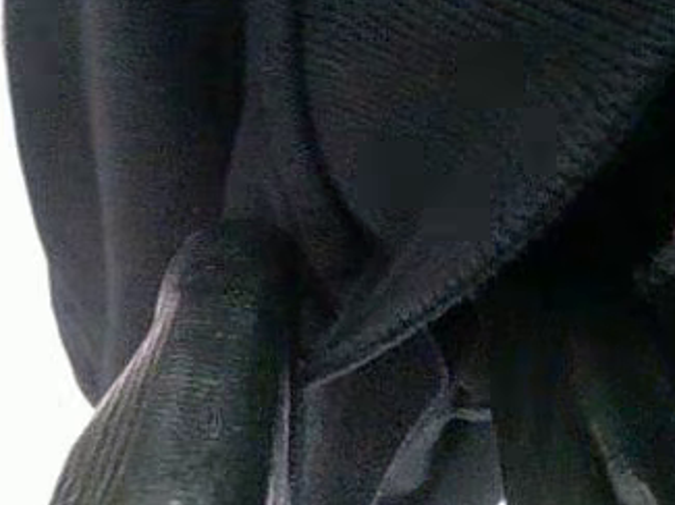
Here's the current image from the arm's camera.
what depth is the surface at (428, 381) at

10.4 centimeters

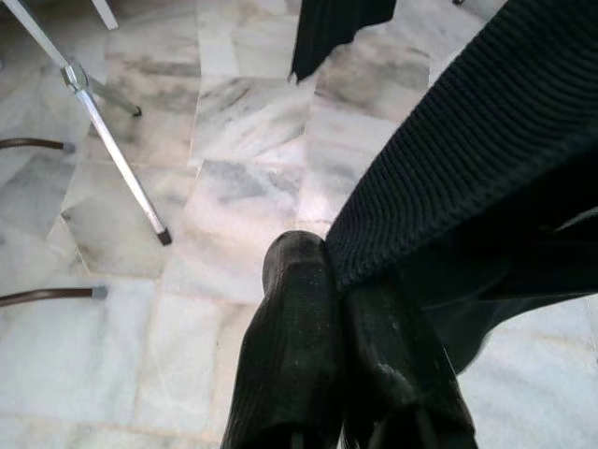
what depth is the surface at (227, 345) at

71.3 centimeters

